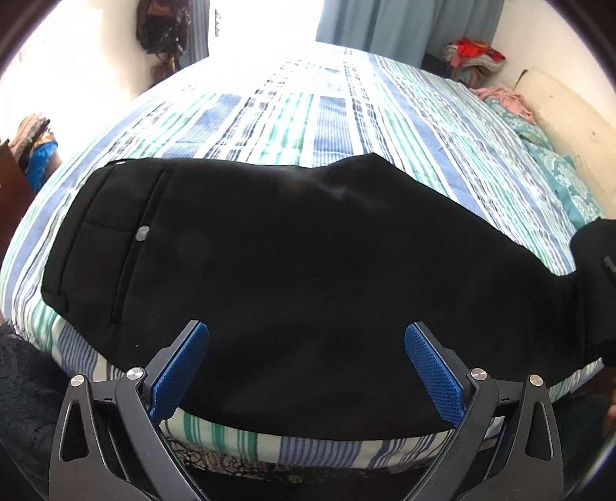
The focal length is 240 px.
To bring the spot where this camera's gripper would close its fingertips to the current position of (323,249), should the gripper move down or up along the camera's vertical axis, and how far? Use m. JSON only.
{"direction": "up", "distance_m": 0.039}

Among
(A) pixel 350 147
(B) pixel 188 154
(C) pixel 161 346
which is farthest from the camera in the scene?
(A) pixel 350 147

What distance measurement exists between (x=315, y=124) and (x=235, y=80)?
316 mm

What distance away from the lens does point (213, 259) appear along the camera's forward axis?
0.15 metres

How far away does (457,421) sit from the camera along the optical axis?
0.05m

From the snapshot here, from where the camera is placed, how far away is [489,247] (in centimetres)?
21.0

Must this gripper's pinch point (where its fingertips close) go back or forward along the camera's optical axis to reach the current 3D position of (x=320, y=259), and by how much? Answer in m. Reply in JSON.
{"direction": "forward", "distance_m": 0.043}

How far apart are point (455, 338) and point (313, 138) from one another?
294 millimetres

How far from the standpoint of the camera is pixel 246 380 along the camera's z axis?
124 mm

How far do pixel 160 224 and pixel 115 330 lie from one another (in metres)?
0.09

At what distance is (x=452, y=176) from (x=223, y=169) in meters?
0.34

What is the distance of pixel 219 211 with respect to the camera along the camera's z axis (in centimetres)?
16.0

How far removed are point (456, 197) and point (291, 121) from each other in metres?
0.27

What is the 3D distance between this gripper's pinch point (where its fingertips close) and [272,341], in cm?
2.9

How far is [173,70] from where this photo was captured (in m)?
1.47

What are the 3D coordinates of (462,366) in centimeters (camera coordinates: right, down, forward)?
(5.9, 4.2, 6.7)

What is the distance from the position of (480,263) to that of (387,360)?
0.512 feet

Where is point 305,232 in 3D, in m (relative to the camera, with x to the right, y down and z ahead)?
(0.000, -0.017, 0.176)

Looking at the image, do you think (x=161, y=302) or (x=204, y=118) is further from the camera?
(x=204, y=118)

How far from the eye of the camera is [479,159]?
413 mm

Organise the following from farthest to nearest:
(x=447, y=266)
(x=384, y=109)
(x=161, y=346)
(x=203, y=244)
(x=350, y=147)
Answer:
(x=384, y=109)
(x=350, y=147)
(x=447, y=266)
(x=203, y=244)
(x=161, y=346)

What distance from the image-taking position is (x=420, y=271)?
0.18m

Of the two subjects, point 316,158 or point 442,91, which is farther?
point 442,91

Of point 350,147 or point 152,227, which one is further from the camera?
point 350,147

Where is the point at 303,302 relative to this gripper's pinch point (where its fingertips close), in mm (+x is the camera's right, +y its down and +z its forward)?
(-1, -3, 25)

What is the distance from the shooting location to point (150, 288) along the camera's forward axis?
0.13 m

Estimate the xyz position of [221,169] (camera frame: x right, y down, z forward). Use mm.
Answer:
(-66, -68, 172)
